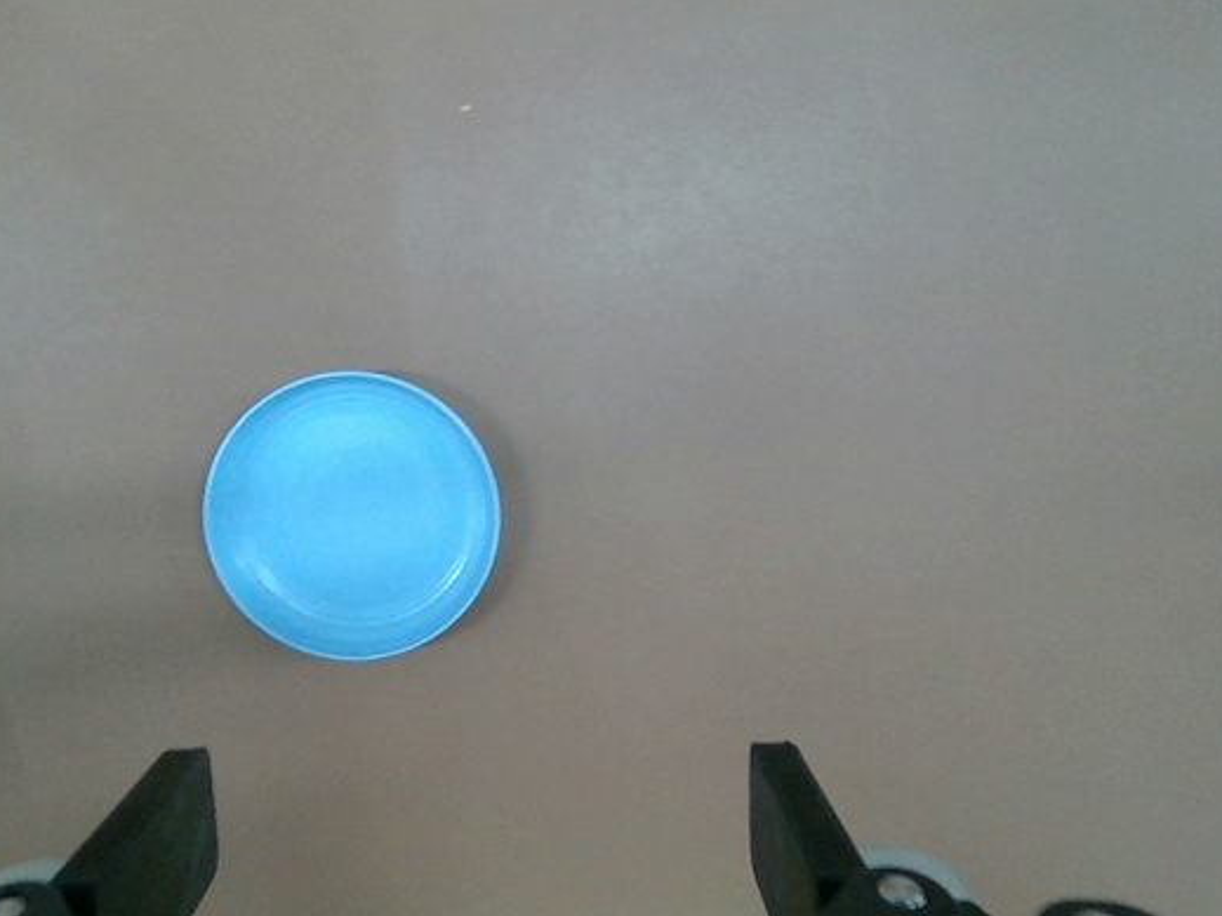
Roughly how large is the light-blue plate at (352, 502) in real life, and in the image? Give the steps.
Real size: about 19.9 cm
Edges: (248, 413), (456, 621)
Size in the image = sqrt((456 - 248)^2 + (621 - 413)^2) = 294 px
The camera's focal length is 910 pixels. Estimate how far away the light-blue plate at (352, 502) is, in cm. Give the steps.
Depth = focal length * real size / size in the image = 910 * 19.9 / 294 = 61.6 cm
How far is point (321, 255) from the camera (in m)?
0.61
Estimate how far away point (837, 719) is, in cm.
66.7
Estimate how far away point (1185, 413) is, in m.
0.64
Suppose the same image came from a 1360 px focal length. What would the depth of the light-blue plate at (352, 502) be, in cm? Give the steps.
Depth = focal length * real size / size in the image = 1360 * 19.9 / 294 = 92.1 cm
